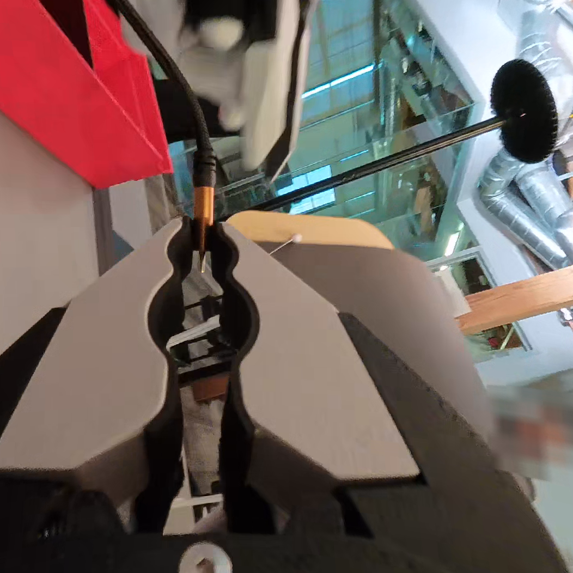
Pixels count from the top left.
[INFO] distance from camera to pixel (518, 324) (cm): 400
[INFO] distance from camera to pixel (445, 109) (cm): 496
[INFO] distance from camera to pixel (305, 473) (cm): 7
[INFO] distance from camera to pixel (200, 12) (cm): 20
